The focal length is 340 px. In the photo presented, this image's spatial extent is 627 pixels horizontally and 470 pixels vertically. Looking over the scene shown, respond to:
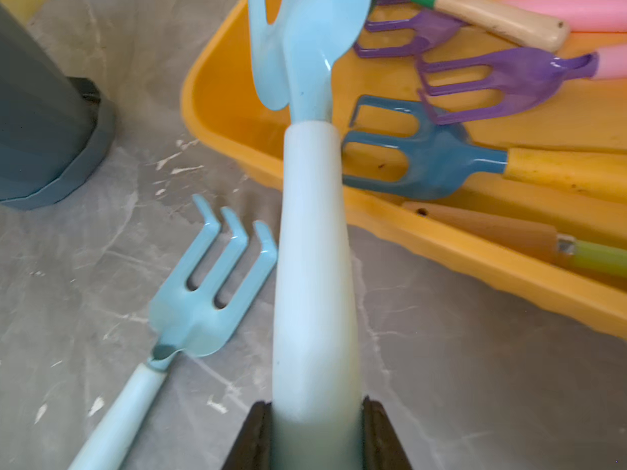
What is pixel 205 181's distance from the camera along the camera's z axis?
10.63 inches

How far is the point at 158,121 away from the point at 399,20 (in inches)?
8.90

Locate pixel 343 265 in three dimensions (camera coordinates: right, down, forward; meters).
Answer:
(0.008, 0.007, 0.090)

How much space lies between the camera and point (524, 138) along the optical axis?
0.217m

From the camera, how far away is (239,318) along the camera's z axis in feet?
0.699

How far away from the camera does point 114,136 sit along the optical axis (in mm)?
314

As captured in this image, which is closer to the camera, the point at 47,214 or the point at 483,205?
the point at 483,205

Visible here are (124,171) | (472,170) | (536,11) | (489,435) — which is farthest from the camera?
(124,171)

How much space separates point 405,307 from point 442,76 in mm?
162

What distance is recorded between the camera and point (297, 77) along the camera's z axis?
111mm

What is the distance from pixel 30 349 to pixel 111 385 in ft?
0.267

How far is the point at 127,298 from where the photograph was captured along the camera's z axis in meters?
0.246

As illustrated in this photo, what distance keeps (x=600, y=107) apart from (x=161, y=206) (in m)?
0.311

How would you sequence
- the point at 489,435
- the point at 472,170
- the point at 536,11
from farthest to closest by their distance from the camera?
the point at 536,11 > the point at 472,170 > the point at 489,435

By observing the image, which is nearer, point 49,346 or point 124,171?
point 49,346

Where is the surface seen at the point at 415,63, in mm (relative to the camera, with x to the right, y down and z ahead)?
(78, -123, 259)

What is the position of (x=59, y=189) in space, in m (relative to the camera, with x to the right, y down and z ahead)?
(-0.219, -0.037, 0.290)

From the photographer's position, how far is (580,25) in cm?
23.3

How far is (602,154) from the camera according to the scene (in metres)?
0.202

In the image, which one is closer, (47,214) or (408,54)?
(408,54)

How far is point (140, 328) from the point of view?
234mm

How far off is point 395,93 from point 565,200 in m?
0.129

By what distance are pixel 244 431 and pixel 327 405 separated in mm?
22
